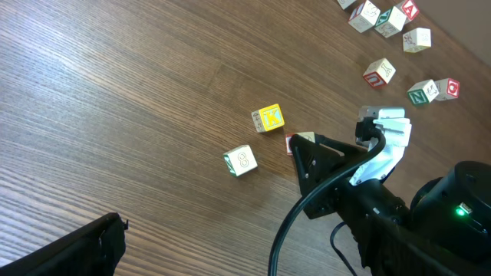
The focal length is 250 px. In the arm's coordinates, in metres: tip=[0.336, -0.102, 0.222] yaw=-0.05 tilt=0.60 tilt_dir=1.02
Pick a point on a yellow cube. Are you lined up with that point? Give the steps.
Yellow cube: at (268, 119)
Spot straight below the gripper: (187, 175)
Error right in the picture ≈ 0.098 m
Error up in the picture ≈ 0.072 m
Picture right, in the arm's axes = (cos(yaw), sin(yaw)) = (cos(-0.05), sin(-0.05)) = (0.999, -0.050)
Picture up, in the arm's axes = (-sin(yaw), cos(yaw)) = (0.050, 0.999)
Move = error right · picture right + error up · picture up = 0.098 · (0.999, -0.050) + 0.072 · (0.050, 0.999) = (0.102, 0.067) m
Goal = tip + move = (0.336, -0.102) + (0.102, 0.067) = (0.438, -0.035) m
Distance to move = √(0.102² + 0.067²) = 0.122 m
Lined up (within 0.02 m)? 0.122 ≥ 0.02, so no
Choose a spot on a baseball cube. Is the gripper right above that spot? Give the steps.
Baseball cube: at (379, 73)
Spot straight below the gripper: (187, 175)
Error right in the picture ≈ 0.281 m
Error up in the picture ≈ 0.154 m
Picture right, in the arm's axes = (cos(yaw), sin(yaw)) = (cos(-0.05), sin(-0.05)) = (0.999, -0.050)
Picture up, in the arm's axes = (-sin(yaw), cos(yaw)) = (0.050, 0.999)
Move = error right · picture right + error up · picture up = 0.281 · (0.999, -0.050) + 0.154 · (0.050, 0.999) = (0.288, 0.140) m
Goal = tip + move = (0.336, -0.102) + (0.288, 0.140) = (0.624, 0.038) m
Distance to move = √(0.288² + 0.140²) = 0.320 m
Lined up (within 0.02 m)? 0.320 ≥ 0.02, so no
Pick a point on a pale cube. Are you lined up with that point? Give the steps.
Pale cube: at (239, 158)
Spot straight below the gripper: (187, 175)
Error right in the picture ≈ 0.059 m
Error up in the picture ≈ 0.023 m
Picture right, in the arm's axes = (cos(yaw), sin(yaw)) = (cos(-0.05), sin(-0.05)) = (0.999, -0.050)
Picture up, in the arm's axes = (-sin(yaw), cos(yaw)) = (0.050, 0.999)
Move = error right · picture right + error up · picture up = 0.059 · (0.999, -0.050) + 0.023 · (0.050, 0.999) = (0.060, 0.020) m
Goal = tip + move = (0.336, -0.102) + (0.060, 0.020) = (0.396, -0.082) m
Distance to move = √(0.060² + 0.020²) = 0.063 m
Lined up (within 0.02 m)? 0.063 ≥ 0.02, so no
